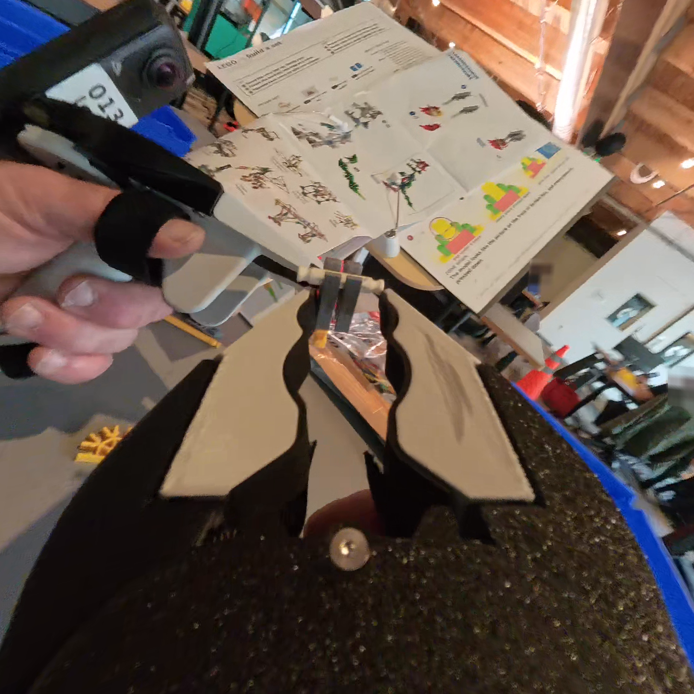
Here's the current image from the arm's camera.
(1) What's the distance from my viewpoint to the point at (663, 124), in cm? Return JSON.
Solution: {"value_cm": 386.2}
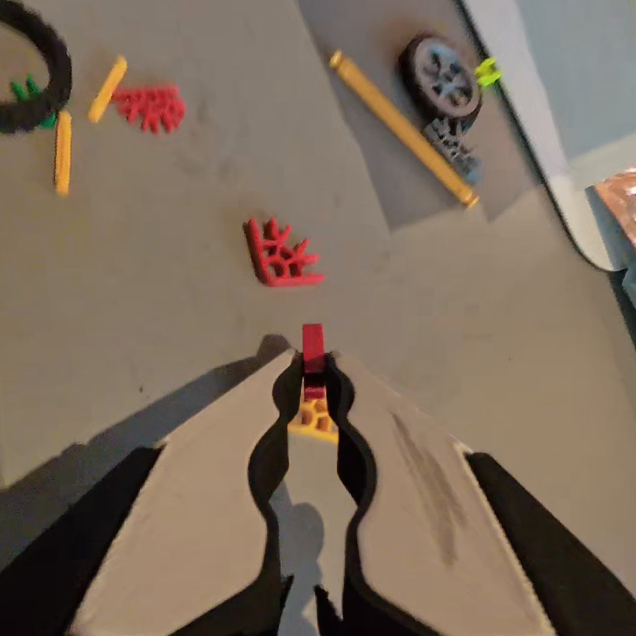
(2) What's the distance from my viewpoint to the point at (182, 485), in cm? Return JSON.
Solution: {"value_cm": 8.3}
